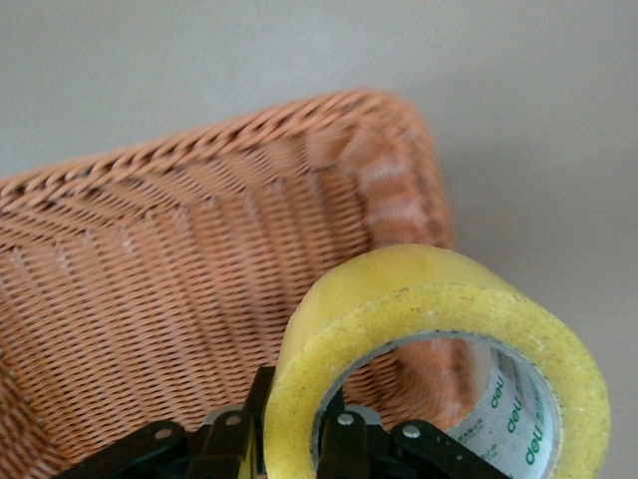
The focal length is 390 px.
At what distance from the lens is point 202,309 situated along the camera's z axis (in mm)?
266

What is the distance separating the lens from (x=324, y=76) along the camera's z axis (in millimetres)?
232

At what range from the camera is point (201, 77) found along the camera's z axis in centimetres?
23.1

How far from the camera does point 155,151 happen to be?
0.601 feet

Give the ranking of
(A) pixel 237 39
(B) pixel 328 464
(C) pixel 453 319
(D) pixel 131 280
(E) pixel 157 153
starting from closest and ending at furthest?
(B) pixel 328 464 → (C) pixel 453 319 → (E) pixel 157 153 → (A) pixel 237 39 → (D) pixel 131 280

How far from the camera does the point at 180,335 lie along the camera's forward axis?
27.1 cm

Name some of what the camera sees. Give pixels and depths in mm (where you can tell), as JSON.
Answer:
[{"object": "tape", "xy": [439, 339]}, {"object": "brown wicker basket", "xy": [150, 269], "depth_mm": 257}, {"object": "tabletop", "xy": [299, 50], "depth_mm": 228}]

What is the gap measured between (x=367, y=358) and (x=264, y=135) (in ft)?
0.380

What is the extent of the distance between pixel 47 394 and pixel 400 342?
0.293 metres

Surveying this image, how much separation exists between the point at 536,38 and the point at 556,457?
22.4cm

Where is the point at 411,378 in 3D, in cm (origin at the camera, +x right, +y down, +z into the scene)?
(6.3, 9.5, 27.2)

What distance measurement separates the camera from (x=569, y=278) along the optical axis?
10.61 inches

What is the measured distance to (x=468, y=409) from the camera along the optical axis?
0.221 metres

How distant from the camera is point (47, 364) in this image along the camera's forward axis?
27.5 centimetres

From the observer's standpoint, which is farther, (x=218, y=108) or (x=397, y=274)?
(x=218, y=108)

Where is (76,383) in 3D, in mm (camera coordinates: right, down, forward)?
(-180, 102, 280)

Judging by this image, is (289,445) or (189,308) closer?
(289,445)
